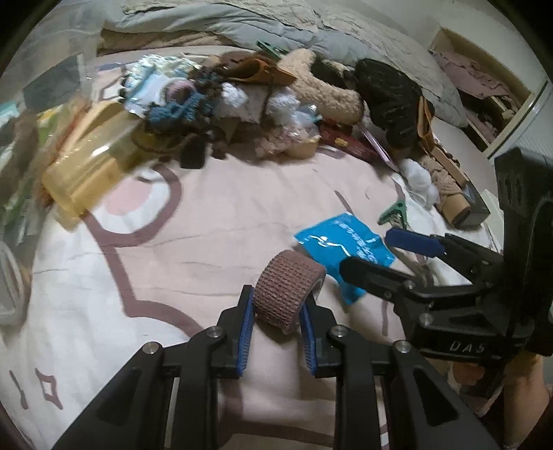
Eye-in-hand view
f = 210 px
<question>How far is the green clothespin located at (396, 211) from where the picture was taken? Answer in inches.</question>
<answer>The depth is 8.1in.</answer>
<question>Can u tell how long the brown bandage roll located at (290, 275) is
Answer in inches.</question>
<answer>About 1.6in.</answer>
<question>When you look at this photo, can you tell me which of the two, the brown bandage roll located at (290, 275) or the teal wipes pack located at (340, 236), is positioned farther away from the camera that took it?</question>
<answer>The teal wipes pack lies farther out.</answer>
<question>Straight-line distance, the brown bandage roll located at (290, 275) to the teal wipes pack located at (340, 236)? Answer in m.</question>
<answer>Just about 0.067m.</answer>
